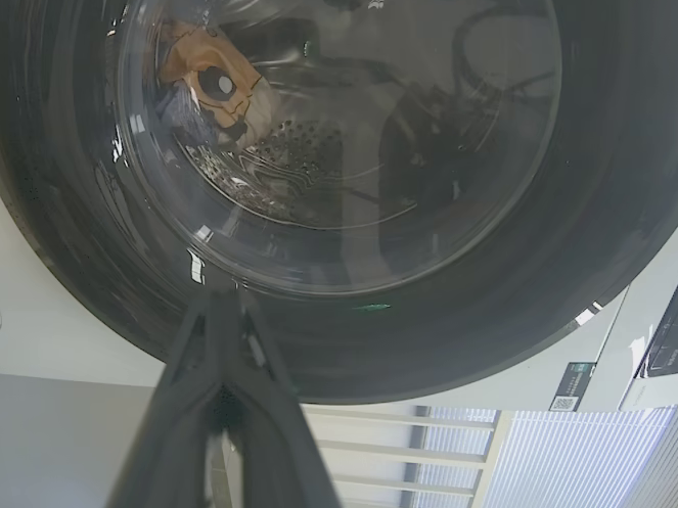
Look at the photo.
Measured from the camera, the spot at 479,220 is 363 millimetres away.
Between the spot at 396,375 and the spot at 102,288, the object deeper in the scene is the spot at 396,375.
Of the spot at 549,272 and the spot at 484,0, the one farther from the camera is the spot at 549,272.
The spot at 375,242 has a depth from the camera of 402 millimetres.
